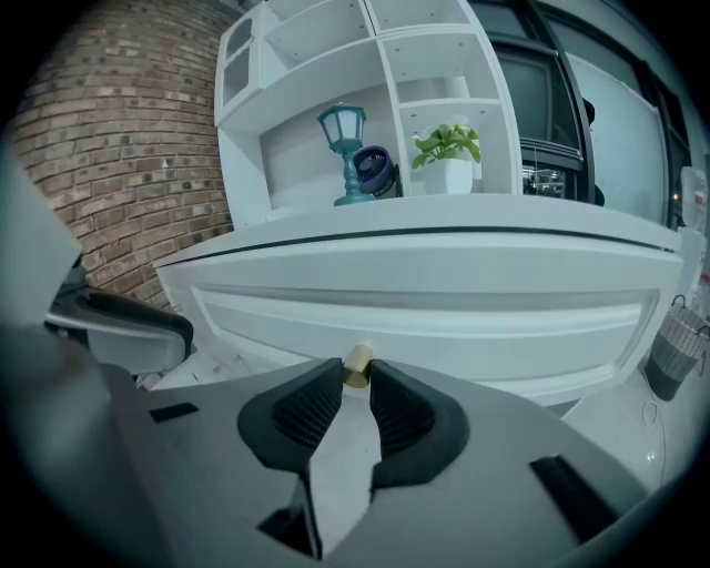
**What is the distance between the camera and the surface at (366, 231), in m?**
about 0.105 m

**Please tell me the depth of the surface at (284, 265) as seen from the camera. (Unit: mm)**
about 123 mm

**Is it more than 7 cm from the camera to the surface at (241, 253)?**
yes

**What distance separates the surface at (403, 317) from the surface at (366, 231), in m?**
about 0.063 m

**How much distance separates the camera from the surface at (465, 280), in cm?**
about 9.5 cm

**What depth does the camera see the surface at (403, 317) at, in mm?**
about 110 mm

